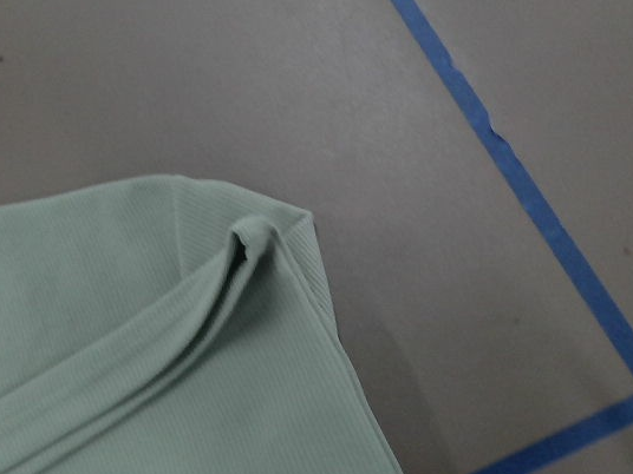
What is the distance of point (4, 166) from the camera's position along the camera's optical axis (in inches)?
11.95

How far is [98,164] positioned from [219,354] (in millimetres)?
125

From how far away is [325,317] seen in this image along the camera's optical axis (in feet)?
0.805

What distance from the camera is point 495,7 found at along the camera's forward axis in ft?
0.903

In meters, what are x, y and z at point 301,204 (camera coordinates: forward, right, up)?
(0.267, -0.007, 0.016)

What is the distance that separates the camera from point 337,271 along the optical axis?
0.256 meters

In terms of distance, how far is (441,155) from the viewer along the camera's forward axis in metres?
0.261

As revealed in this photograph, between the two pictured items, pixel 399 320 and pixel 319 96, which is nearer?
pixel 399 320

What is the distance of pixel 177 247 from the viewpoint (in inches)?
10.42

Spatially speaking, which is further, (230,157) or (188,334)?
(230,157)

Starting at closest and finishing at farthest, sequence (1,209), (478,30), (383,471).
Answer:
(383,471) → (478,30) → (1,209)

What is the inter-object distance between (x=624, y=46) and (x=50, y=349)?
0.313 meters

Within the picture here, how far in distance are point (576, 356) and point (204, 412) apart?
0.163 m

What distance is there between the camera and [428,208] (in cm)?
25.6

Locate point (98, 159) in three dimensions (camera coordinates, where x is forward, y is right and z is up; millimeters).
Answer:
(292, -117, 41)

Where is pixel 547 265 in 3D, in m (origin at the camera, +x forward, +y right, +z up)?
(0.240, 0.101, -0.013)

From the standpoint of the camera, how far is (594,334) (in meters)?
0.230

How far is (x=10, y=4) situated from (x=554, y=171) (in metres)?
0.327

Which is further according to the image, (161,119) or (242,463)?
(161,119)

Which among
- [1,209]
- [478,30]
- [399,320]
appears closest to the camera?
[399,320]

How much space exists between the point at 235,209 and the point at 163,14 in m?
0.132

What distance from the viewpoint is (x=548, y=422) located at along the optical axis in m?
0.225

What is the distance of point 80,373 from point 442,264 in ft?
0.595
